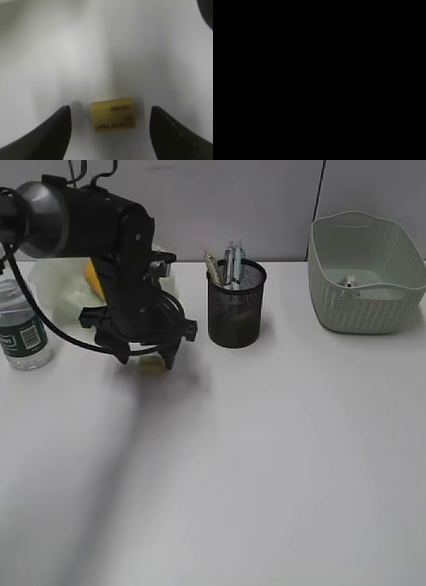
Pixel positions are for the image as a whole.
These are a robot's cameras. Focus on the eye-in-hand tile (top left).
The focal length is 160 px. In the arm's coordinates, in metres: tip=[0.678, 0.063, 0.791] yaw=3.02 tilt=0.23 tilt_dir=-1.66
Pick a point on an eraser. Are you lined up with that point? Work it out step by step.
Eraser: pixel (114, 114)
Spot straight below the gripper: (109, 115)
Gap right in the image ~ 0.003 m
Gap up in the image ~ 0.001 m
Image right, in the arm's axes = (cos(yaw), sin(yaw)) = (cos(3.02), sin(3.02)) = (-0.993, 0.121)
Image up, in the arm's axes = (-sin(yaw), cos(yaw)) = (-0.121, -0.993)
Move = gap right * image right + gap up * image up = 0.003 * (-0.993, 0.121) + 0.001 * (-0.121, -0.993) = (-0.003, -0.001) m
New position = tip + move = (0.678, 0.063) + (-0.003, -0.001) = (0.675, 0.062) m
Length of the move = sqrt((-0.003)**2 + (-0.001)**2) = 0.003 m
Lined up (within 0.02 m)? 0.003 < 0.02, so yes
